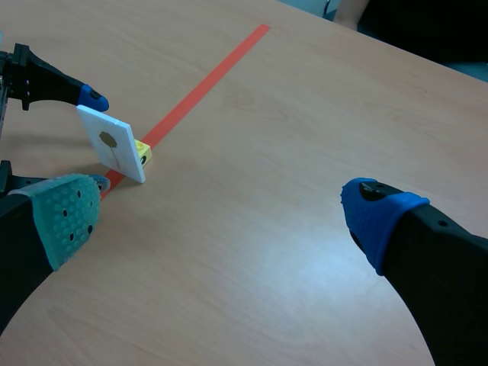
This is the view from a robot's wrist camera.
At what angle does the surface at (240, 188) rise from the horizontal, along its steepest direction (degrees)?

About 0 deg.

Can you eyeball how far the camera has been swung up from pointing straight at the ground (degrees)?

About 32 deg.

